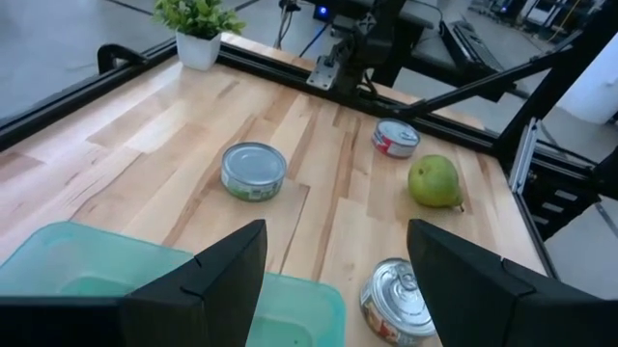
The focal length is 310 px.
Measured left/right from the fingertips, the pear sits 7 inches right.
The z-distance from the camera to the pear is 18 inches.
